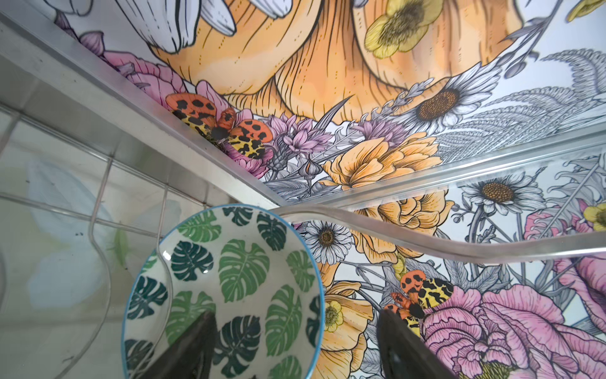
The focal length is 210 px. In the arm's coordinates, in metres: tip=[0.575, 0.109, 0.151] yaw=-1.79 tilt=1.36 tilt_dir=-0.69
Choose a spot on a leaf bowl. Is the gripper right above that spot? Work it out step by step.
Leaf bowl: pixel (245, 273)
Spot straight below the gripper: (137, 332)
Offset right in the image ≈ 0.047 m
Offset up in the image ≈ 0.040 m
Image right, in the arm's axes = (cos(yaw), sin(yaw)) = (cos(-1.79), sin(-1.79)) = (-0.217, -0.976)
Image up, in the arm's axes = (-sin(yaw), cos(yaw)) = (0.976, -0.217)
Move = offset right × image right + offset up × image up = 0.047 × (-0.217, -0.976) + 0.040 × (0.976, -0.217) = (0.029, -0.055) m
New position = tip + move = (0.575, 0.109) + (0.029, -0.055) = (0.604, 0.054) m
Length of the move = √(0.029² + (-0.055)²) = 0.062 m
Lined up (within 0.02 m)? 0.062 ≥ 0.02, so no
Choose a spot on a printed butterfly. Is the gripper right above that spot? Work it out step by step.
Printed butterfly: pixel (194, 109)
Spot straight below the gripper: (137, 332)
Offset right in the image ≈ -0.004 m
Offset up in the image ≈ 0.221 m
Image right, in the arm's axes = (cos(yaw), sin(yaw)) = (cos(-1.79), sin(-1.79)) = (-0.217, -0.976)
Image up, in the arm's axes = (-sin(yaw), cos(yaw)) = (0.976, -0.217)
Move = offset right × image right + offset up × image up = -0.004 × (-0.217, -0.976) + 0.221 × (0.976, -0.217) = (0.217, -0.044) m
New position = tip + move = (0.575, 0.109) + (0.217, -0.044) = (0.792, 0.065) m
Length of the move = √(0.217² + (-0.044)²) = 0.221 m
Lined up (within 0.02 m)? 0.221 ≥ 0.02, so no
